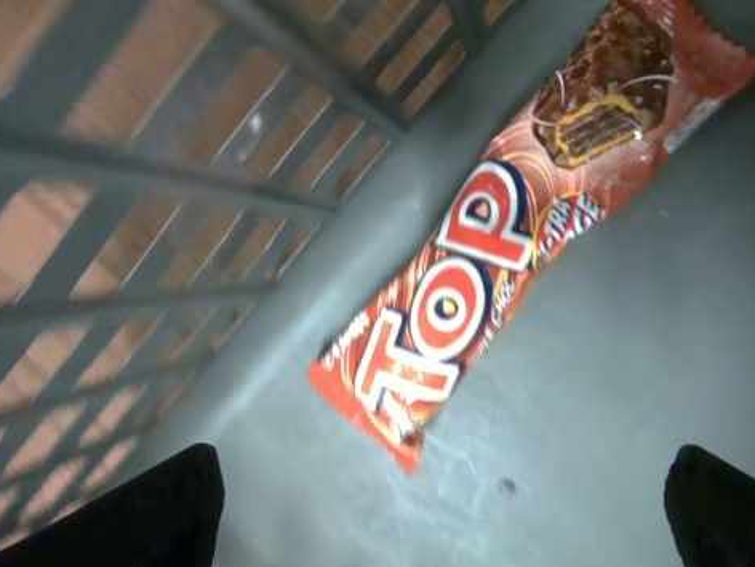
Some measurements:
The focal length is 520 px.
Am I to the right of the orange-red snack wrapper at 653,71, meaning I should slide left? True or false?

False

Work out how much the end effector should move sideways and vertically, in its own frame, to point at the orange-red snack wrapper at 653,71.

7 centimetres right; 6 centimetres up

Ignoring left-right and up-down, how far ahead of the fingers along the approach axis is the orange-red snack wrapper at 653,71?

10 centimetres

